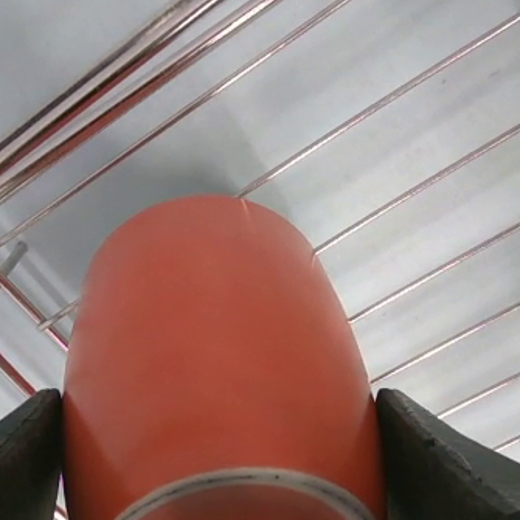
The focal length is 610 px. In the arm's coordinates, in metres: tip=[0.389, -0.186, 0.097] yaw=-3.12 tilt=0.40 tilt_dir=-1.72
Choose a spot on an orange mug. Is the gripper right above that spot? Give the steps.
Orange mug: at (224, 492)
Going straight down, the gripper lands at: (224, 402)
Error right in the image ≈ -0.003 m
Error up in the image ≈ 0.010 m (as if seen from straight overhead; perspective puts the point's pixel below the landing spot)
Image right, in the arm's axes = (cos(yaw), sin(yaw)) = (cos(-3.12), sin(-3.12)) = (-1.000, -0.022)
Image up, in the arm's axes = (-sin(yaw), cos(yaw)) = (0.022, -1.000)
Move = error right × image right + error up × image up = -0.003 × (-1.000, -0.022) + 0.010 × (0.022, -1.000) = (0.003, -0.010) m
New position = tip + move = (0.389, -0.186) + (0.003, -0.010) = (0.392, -0.196) m
Distance to move = √(0.003² + (-0.010)²) = 0.010 m
Lined up (within 0.02 m)? 0.010 < 0.02, so yes
